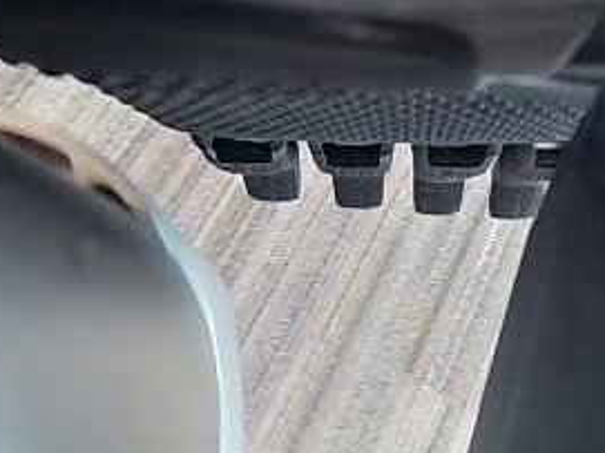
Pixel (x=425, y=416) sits 678 mm from the camera.
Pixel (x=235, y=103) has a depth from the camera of 66 mm.
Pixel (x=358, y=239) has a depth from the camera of 694 mm.
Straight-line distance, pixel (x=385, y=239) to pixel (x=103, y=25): 658 mm.
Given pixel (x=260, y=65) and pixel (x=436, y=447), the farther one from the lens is pixel (x=436, y=447).
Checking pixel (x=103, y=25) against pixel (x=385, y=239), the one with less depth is pixel (x=103, y=25).
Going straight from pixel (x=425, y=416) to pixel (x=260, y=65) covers 673 mm.
